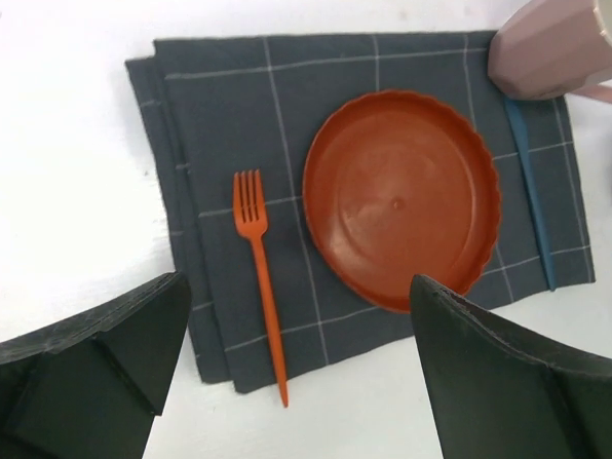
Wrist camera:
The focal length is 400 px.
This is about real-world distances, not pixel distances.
Please compute the straight-line distance between point <136, 408> and point <435, 232>.
28.2 centimetres
How much depth separates point <483, 386> from point <240, 427>?
21.5 centimetres
Point <605, 134> — depth?
39.2 centimetres
Report the depth value at point <233, 18>.
30.2 centimetres
As seen in the photo, which lies farther from the camera: point <435, 232> or point <78, 28>?
Point <435, 232>
What distance is point <136, 408> from the camera at?
10.5 centimetres
Measure point <483, 386> to point <233, 18>, straight line.
30.4 centimetres
Kindly provide the distance between point <78, 28> and point <605, 134>.
46.9 centimetres
